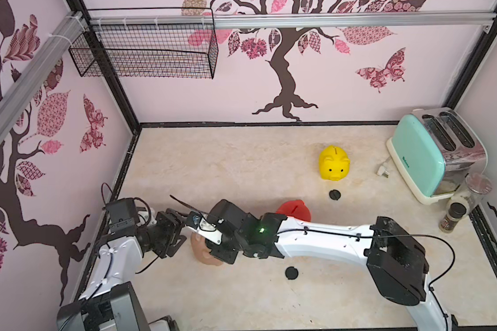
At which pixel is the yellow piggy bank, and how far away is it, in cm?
(334, 165), 101.8 cm
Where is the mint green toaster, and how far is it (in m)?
(433, 152), 0.922 m
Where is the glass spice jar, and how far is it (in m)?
(475, 186), 0.876 m
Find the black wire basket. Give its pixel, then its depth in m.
(191, 54), 0.843 m
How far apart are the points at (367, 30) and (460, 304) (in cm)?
81.5
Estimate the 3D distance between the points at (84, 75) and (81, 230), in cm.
44.3
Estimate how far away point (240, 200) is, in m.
1.020
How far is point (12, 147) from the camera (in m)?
0.690
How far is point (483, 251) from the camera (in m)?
0.917
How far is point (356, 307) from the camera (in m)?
0.823
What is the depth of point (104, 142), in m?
1.062
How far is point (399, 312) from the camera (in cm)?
81.6
